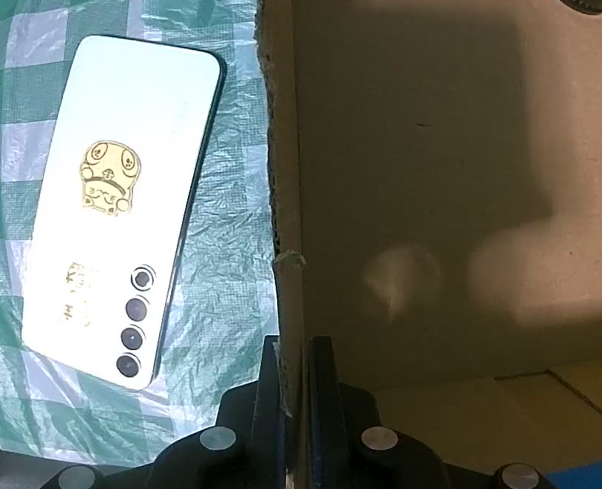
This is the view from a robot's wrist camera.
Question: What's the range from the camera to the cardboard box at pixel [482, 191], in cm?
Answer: 18.9 cm

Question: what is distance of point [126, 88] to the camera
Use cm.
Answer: 18.3 cm

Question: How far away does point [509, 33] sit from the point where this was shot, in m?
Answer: 0.181 m

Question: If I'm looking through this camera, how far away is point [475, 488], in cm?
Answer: 6.8 cm

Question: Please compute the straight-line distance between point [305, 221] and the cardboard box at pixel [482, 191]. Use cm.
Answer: 7.9 cm

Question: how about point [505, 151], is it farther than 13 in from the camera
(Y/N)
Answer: N

